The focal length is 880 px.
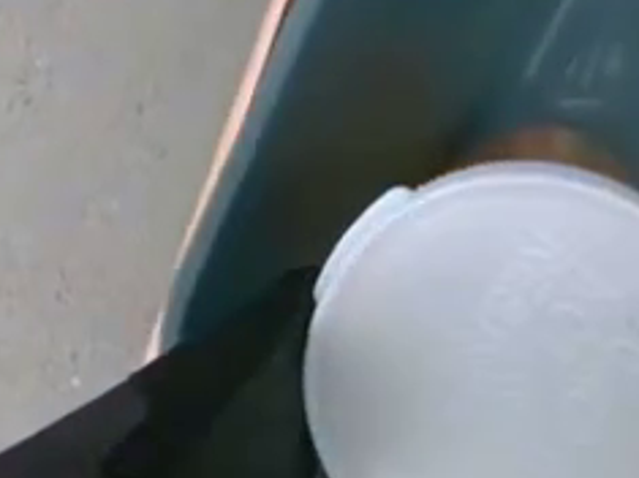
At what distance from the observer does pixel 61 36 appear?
1159 millimetres

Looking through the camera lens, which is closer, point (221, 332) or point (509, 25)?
point (221, 332)

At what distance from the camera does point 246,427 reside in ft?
0.258

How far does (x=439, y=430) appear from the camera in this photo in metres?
0.088

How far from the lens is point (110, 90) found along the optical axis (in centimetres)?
114.5

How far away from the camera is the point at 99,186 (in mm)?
1182

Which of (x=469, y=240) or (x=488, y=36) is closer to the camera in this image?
(x=469, y=240)

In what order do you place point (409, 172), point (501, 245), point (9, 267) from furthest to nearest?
point (9, 267), point (409, 172), point (501, 245)

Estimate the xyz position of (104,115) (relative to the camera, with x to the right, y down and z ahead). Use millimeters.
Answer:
(-269, -160, 1156)

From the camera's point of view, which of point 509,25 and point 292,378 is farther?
point 509,25

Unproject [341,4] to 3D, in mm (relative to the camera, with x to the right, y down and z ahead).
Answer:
(2, -25, 91)

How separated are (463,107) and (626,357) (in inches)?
2.77

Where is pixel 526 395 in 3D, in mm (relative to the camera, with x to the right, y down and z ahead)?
(20, 15, 85)

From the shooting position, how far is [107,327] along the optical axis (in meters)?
1.224

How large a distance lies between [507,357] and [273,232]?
0.036m

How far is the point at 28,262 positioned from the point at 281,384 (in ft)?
4.027

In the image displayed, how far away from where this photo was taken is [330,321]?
0.087 meters

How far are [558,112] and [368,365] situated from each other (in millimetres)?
86

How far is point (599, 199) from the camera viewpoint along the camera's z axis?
0.259 ft

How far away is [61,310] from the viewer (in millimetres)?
1249

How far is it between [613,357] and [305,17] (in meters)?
0.045

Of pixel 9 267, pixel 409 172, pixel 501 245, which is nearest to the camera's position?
pixel 501 245
